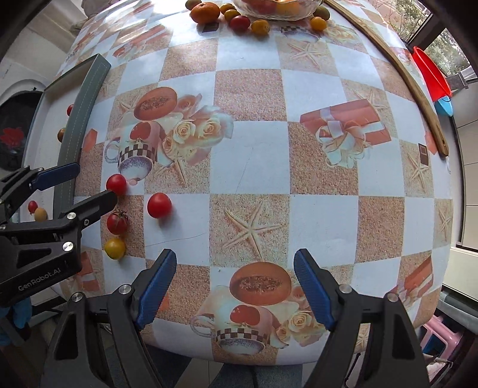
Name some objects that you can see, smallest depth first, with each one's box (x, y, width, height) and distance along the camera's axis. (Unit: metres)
red cherry tomato: [147, 193, 25, 25]; 0.140 m
red cherry tomato: [230, 305, 30, 21]; 0.143 m
red cherry tomato: [107, 210, 22, 25]; 0.145 m
yellow cherry tomato: [104, 238, 22, 22]; 0.146 m

